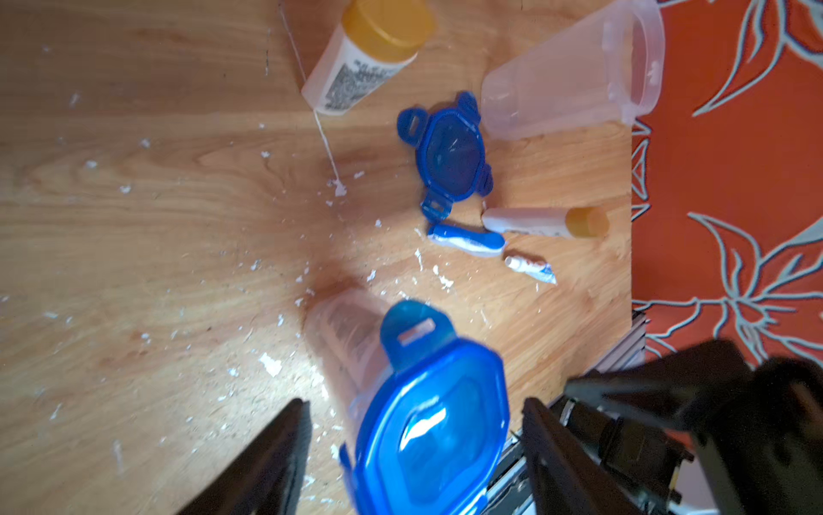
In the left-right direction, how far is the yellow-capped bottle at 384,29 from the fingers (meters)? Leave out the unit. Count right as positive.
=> -0.014
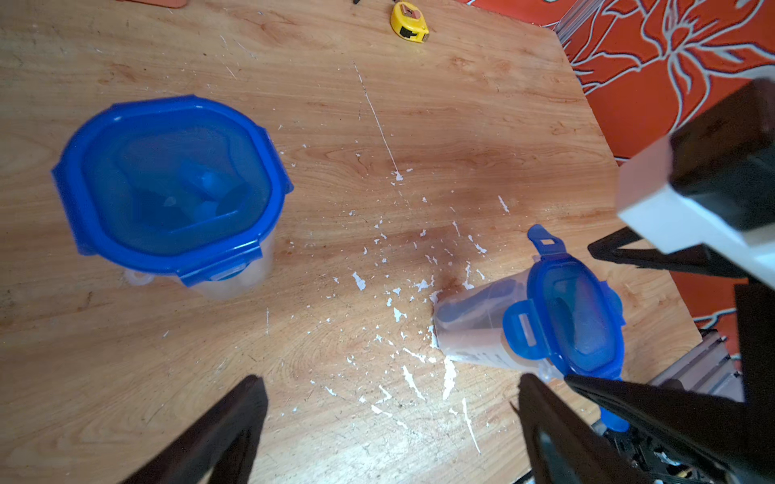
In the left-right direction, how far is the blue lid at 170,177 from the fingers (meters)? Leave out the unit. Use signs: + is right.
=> -0.101
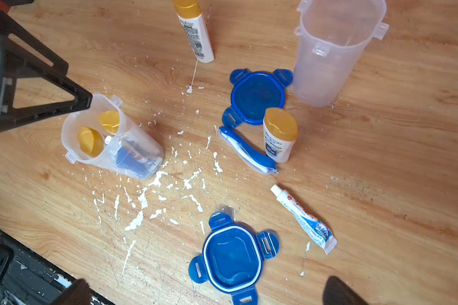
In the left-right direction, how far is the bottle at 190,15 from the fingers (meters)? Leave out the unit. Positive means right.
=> -0.028
